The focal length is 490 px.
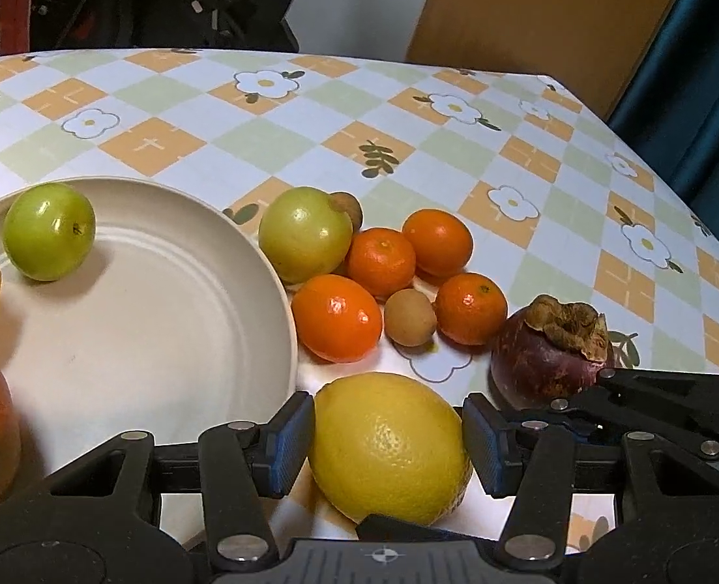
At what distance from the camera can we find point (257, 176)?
0.30m

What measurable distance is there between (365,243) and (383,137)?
159 mm

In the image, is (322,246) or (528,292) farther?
(528,292)

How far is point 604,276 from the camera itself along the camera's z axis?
325 millimetres

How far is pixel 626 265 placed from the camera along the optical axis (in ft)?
1.12

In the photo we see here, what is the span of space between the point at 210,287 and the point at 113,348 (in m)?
0.06

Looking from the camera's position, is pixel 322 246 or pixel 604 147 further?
pixel 604 147

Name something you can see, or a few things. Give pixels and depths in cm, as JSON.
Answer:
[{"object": "checked flowery tablecloth", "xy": [330, 135], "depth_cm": 35.3}, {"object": "big yellow lemon", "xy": [390, 448], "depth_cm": 14.2}, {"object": "beige round plate", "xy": [155, 317], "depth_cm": 20.8}]

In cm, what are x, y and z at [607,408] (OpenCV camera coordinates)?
(9.1, 4.3, 15.9)

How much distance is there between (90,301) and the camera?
204 millimetres

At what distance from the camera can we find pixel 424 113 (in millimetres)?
417

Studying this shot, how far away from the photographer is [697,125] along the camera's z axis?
1.775ft

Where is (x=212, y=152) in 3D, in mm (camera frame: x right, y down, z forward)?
(-99, -92, 306)

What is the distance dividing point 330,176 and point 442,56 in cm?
41.6

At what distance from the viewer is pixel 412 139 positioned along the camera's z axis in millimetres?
380

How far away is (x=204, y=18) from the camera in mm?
837

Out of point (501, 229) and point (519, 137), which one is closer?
point (501, 229)

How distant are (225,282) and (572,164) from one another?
1.187 ft
